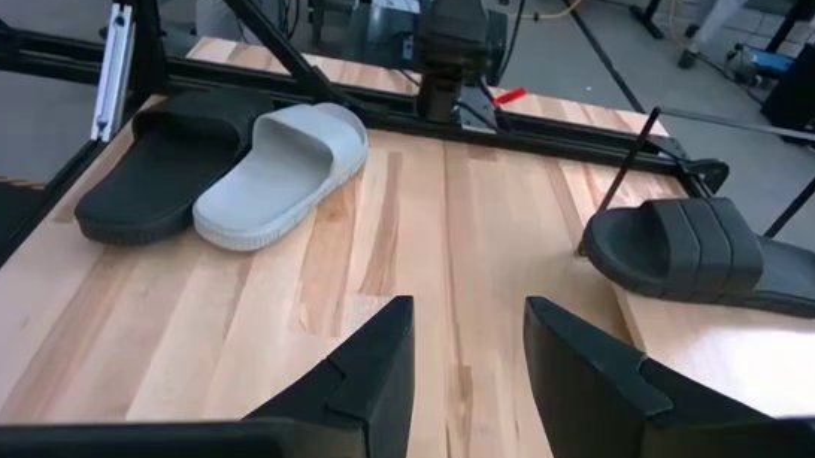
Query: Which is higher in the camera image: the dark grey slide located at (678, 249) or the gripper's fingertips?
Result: The dark grey slide located at (678, 249)
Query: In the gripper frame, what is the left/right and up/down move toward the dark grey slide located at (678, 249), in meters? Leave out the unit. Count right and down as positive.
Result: [0.196, 0.104]
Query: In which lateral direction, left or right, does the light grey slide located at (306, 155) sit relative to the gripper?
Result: left
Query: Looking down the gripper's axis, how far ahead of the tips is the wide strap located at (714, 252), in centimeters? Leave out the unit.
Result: 28.2
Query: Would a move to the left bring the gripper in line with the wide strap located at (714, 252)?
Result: No
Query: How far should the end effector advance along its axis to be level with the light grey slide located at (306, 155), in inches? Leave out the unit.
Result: 16.1
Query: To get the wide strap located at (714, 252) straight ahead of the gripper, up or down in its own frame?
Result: down
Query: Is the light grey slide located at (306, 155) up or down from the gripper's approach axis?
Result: down
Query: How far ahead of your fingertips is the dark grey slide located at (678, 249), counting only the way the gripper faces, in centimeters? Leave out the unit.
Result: 28.5
